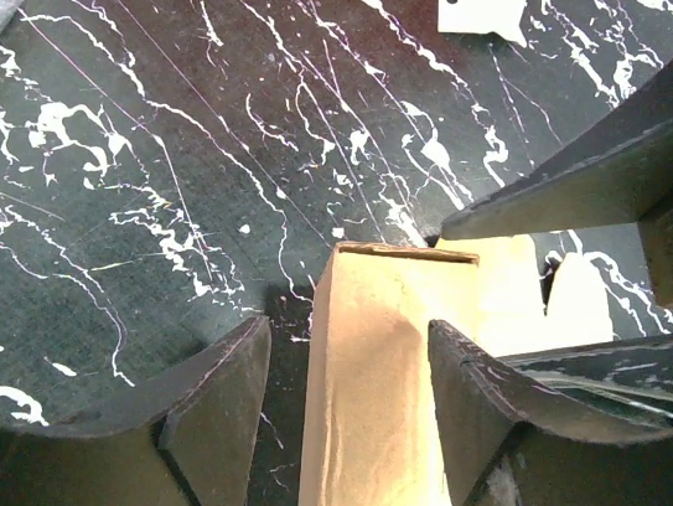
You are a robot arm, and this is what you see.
(1) Tell me if the white scrap located at column 481, row 0 is beyond 170 millimetres from the camera.
1) No 2) Yes
Solution: 2) Yes
(2) What distance is pixel column 423, row 37 from the camera at?
1) 74 millimetres 2) 301 millimetres 3) 149 millimetres
Solution: 2) 301 millimetres
(3) Would you say pixel column 492, row 437 or pixel column 96, row 230 is farther from the camera?
1) pixel column 492, row 437 2) pixel column 96, row 230
Solution: 2) pixel column 96, row 230
(4) Judging by depth only, is pixel column 472, row 401 nearer to the viewer than pixel column 274, row 45?
1) Yes 2) No
Solution: 1) Yes
(5) Report the depth value at pixel column 257, row 334.
1) 131 millimetres 2) 262 millimetres
Solution: 1) 131 millimetres
(6) Guess how far pixel column 488, row 465 is from the lens.
1) 39 millimetres 2) 83 millimetres 3) 175 millimetres
Solution: 2) 83 millimetres
